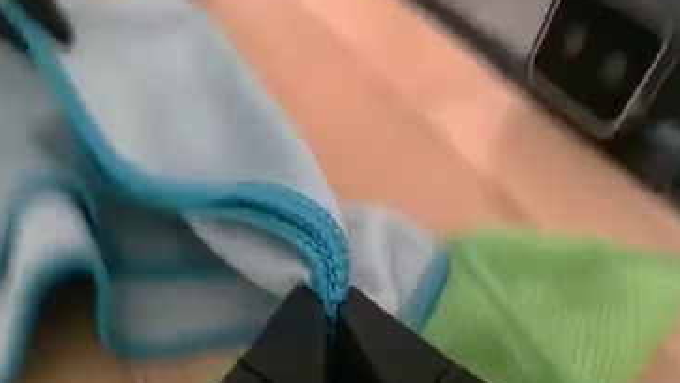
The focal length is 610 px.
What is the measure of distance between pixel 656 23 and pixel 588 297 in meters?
0.09

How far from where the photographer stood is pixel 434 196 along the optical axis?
0.691ft

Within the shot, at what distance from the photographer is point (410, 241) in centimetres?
18.4

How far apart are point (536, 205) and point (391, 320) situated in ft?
0.44

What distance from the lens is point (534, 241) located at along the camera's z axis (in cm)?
18.2

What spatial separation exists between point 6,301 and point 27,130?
7.5cm

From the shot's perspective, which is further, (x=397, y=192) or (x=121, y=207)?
(x=397, y=192)

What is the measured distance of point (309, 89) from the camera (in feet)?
0.81

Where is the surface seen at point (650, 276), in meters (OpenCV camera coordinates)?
(0.083, 0.023, 0.173)

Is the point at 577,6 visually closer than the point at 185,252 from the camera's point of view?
No

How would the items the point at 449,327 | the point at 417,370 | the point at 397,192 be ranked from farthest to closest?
the point at 397,192 → the point at 449,327 → the point at 417,370

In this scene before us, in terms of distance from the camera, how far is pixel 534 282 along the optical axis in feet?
0.56

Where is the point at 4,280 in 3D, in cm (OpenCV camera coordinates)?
(-9.7, 2.6, 16.5)

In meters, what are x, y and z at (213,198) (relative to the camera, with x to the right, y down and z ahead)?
(-0.030, 0.002, 0.138)

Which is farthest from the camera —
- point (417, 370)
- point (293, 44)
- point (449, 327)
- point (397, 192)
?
point (293, 44)

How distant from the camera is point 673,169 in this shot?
0.713 ft

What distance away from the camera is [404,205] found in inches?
8.11

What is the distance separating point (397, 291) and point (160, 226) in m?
0.07

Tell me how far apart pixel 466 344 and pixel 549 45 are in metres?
0.12

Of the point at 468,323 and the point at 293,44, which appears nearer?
the point at 468,323

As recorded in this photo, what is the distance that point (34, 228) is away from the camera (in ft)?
0.52

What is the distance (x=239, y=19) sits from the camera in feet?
0.92
